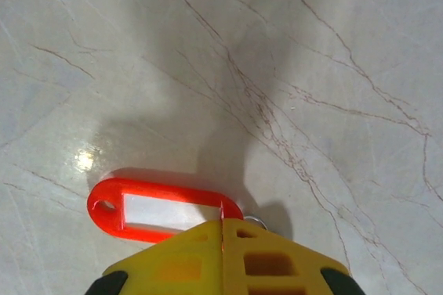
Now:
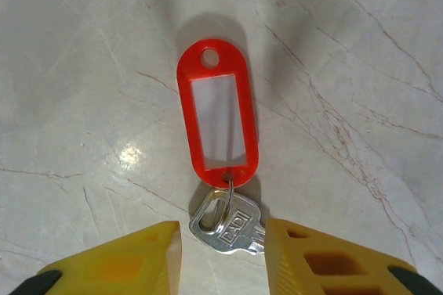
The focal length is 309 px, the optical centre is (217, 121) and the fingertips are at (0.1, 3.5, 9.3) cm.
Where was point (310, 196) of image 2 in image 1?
[236, 181]
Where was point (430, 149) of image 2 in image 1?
[354, 126]
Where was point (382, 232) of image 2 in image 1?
[311, 216]
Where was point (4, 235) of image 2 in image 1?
out of view
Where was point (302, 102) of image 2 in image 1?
[221, 78]
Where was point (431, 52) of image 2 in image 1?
[350, 23]
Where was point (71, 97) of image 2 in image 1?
out of view
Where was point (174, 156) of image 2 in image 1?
[84, 142]
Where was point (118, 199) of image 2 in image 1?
[21, 195]
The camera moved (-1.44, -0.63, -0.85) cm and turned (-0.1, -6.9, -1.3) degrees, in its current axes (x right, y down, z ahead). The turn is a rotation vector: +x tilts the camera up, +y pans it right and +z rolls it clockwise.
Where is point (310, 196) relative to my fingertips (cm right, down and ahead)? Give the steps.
In image 1: (236, 181)
Lens distortion: small
Corrected for the turn = (236, 181) rotated by (0.1, 6.9, 1.3) degrees = (272, 182)
Shift in x = 272 − 310 = -38 px
Pixels from centre = 272 − 217 = 55 px
Depth = (focal length × move right − pixels from centre × move ahead) / shift = (309 × (-1.44) − 55 × (-0.85)) / (-38) = (-444.96 − (-46.75)) / (-38) = -398.21 / (-38) = 10.5 cm
Right of the camera = (x − centre x) × depth / focal length = (310 − 217) × 10.5 / 309 = 3.2 cm
Down from the camera = (y − centre y) × depth / focal length = (196 − 121) × 10.5 / 309 = 2.5 cm
From the fingertips = (right, down, depth) − fingertips = (3.2, 2.5, 10.5) − (0.1, 3.5, 9.3) = (3.1, -1.0, 1.2) cm
Between the fingers? no
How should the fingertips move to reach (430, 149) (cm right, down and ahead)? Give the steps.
In image 1: (354, 126)
Lens distortion: small
Corrected for the turn = (354, 126) rotated by (0.1, 6.9, 1.3) degrees = (401, 130)
Shift in x = 401 − 430 = -29 px
Pixels from centre = 401 − 217 = 184 px
Depth = (focal length × move right − pixels from centre × move ahead) / shift = (309 × (-1.44) − 184 × (-0.85)) / (-29) = (-444.96 − (-156.4)) / (-29) = -288.56 / (-29) = 10.0 cm
Right of the camera = (x − centre x) × depth / focal length = (430 − 217) × 10.0 / 309 = 6.9 cm
Down from the camera = (y − centre y) × depth / focal length = (149 − 121) × 10.0 / 309 = 0.9 cm
From the fingertips = (right, down, depth) − fingertips = (6.9, 0.9, 10.0) − (0.1, 3.5, 9.3) = (6.8, -2.6, 0.7) cm
Between the fingers? no
